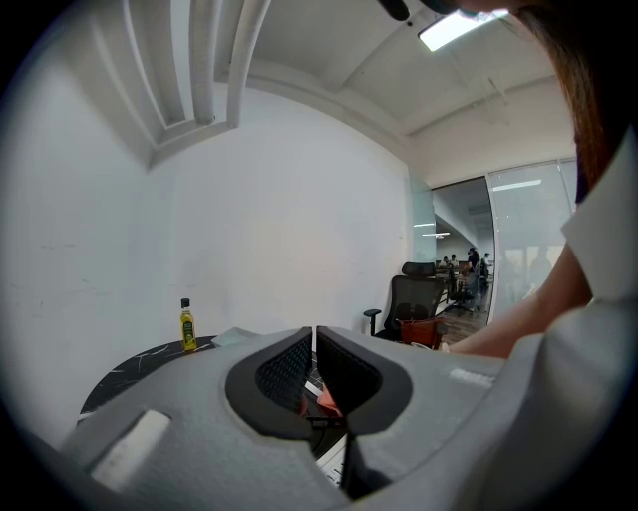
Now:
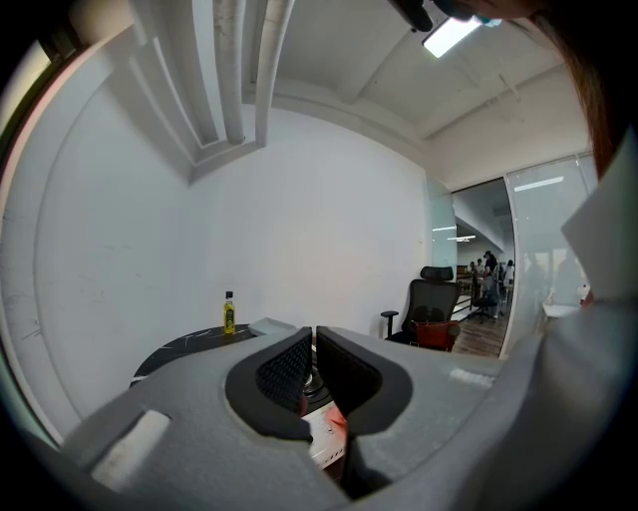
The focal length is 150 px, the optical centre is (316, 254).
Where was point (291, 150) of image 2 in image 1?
[267, 133]
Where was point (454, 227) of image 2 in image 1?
[433, 223]
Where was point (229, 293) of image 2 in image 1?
[185, 302]
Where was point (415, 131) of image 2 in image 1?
[398, 127]
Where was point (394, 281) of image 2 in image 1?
[375, 279]
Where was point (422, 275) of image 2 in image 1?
[403, 272]
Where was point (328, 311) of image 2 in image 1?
[305, 313]
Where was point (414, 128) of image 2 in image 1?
[397, 124]
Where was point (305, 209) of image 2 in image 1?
[280, 198]
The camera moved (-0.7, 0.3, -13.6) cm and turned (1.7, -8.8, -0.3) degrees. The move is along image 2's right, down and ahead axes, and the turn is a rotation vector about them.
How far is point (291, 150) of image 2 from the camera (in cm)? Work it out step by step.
In image 1: (267, 133)
Lens distortion: too large to triangulate
Estimated depth ≈ 115.4 cm
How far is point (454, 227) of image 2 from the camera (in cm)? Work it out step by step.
In image 1: (433, 223)
Lens distortion: too large to triangulate
Estimated depth ≈ 201.3 cm
